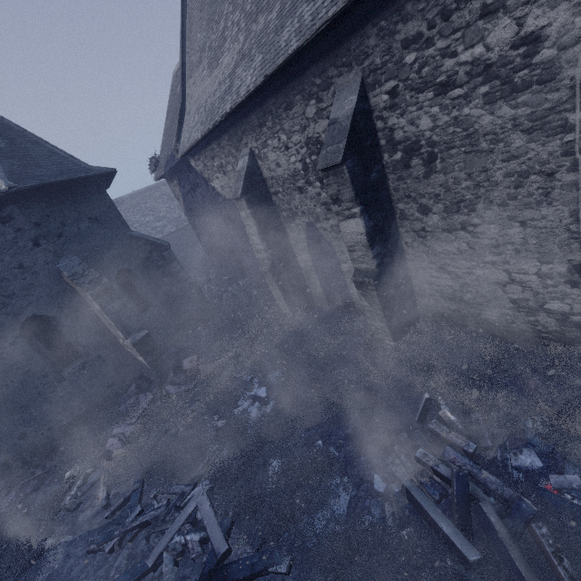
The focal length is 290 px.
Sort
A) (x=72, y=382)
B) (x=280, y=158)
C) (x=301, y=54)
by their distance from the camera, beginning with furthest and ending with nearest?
(x=72, y=382), (x=280, y=158), (x=301, y=54)

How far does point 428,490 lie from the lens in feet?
14.0

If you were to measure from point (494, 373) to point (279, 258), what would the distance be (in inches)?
263

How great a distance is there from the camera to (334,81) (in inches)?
228

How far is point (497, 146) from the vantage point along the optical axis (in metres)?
4.46

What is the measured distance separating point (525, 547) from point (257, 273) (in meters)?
11.6

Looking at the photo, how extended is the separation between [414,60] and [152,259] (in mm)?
10737

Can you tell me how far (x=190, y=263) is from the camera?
26.9 metres

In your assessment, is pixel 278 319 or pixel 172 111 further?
pixel 172 111

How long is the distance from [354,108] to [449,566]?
6.92 metres

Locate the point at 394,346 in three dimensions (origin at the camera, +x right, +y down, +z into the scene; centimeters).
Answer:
(245, 132, 685)

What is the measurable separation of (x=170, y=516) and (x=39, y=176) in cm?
990

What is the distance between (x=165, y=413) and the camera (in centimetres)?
826

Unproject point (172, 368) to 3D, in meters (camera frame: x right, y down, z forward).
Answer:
(-4.00, 2.62, 9.82)

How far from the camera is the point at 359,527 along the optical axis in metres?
4.18

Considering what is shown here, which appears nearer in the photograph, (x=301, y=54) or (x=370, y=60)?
(x=370, y=60)

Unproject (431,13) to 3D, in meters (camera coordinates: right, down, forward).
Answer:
(2.03, -3.99, 4.18)

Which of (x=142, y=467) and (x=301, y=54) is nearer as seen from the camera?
(x=301, y=54)

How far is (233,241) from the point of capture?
13.5 metres

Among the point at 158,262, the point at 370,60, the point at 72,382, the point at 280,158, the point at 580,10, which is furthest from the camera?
the point at 158,262

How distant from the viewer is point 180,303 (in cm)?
1270

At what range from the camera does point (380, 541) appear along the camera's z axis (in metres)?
4.07

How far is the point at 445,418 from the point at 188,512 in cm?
509
